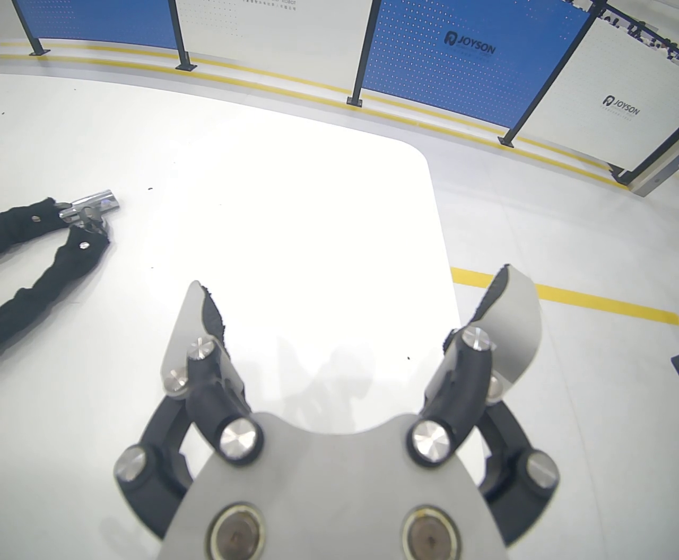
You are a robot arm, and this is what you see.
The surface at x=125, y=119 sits 332 mm from the camera.
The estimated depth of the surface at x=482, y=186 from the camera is 1839 mm.
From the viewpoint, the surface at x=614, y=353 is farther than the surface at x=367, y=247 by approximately 913 mm.
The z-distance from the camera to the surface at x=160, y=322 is 202 mm.
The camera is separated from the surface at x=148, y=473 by 58 mm.
